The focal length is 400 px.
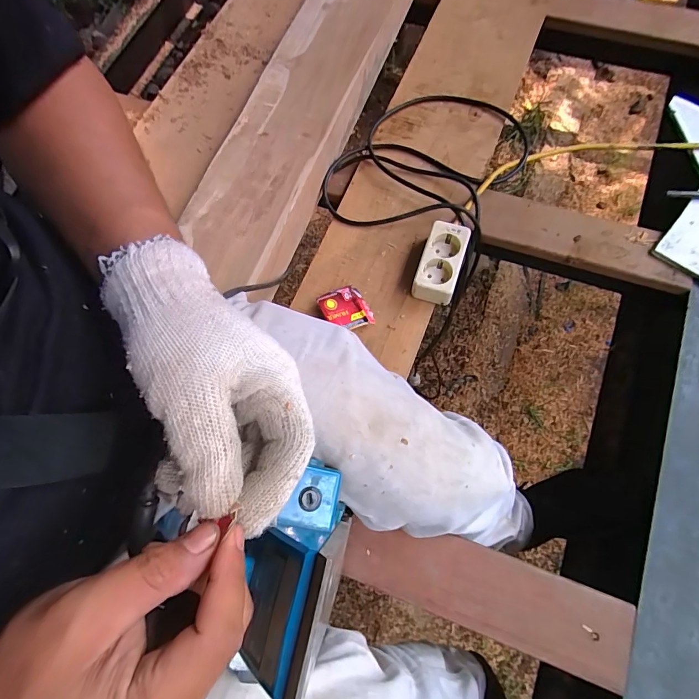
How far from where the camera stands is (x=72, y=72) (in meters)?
0.27

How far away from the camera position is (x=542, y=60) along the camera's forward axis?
2173mm

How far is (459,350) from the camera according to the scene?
153.6 cm

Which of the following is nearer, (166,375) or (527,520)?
(166,375)

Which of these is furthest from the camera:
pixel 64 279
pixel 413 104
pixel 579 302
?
pixel 579 302

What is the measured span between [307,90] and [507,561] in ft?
2.38

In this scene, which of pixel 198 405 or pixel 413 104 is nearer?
pixel 198 405

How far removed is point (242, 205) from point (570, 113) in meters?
2.14

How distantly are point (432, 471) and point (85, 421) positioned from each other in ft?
0.84

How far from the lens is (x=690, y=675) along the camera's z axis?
16.52 inches

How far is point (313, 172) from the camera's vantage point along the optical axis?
1.935ft

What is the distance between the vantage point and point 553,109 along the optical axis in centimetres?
200.9

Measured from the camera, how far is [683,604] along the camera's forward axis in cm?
44.7

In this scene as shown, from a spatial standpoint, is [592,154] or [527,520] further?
[592,154]

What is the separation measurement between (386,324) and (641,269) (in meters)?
0.39

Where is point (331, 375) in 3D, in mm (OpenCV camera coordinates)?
(-15, 23, 343)

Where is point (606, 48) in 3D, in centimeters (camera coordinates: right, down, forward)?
(51.4, -60.1, 81.3)

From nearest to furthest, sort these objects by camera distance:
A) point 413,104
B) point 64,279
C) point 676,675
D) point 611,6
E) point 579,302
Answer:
point 64,279, point 676,675, point 413,104, point 611,6, point 579,302

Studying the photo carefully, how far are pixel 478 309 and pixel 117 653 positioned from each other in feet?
5.29

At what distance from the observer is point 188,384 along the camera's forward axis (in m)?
0.19

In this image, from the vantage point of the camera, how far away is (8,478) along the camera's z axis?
0.20m

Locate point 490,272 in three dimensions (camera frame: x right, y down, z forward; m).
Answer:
(0.582, -0.313, 1.654)

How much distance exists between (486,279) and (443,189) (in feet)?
3.66
